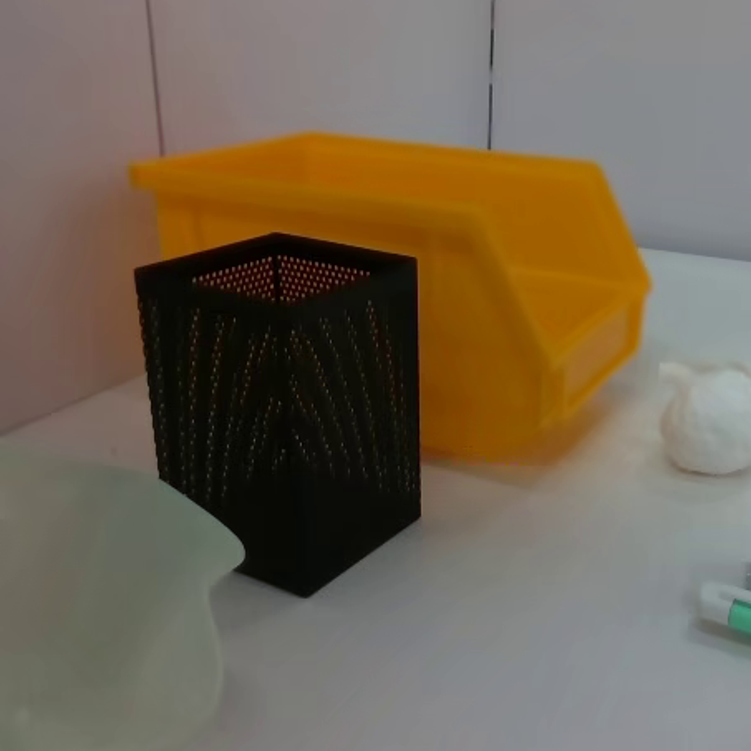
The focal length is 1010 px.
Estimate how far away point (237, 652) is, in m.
0.33
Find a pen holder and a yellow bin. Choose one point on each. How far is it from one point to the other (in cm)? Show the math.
Pen holder: at (281, 337), depth: about 32.3 cm
Yellow bin: at (537, 282), depth: about 54.1 cm
Offset in the image plane: about 9.6 cm
Depth offset = 54.1 - 32.3 = 21.8 cm
Total distance = sqrt(offset in the image plane^2 + depth offset^2) = sqrt(9.6^2 + 21.8^2) = 23.8 cm
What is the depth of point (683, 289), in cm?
74.6
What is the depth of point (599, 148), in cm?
86.6
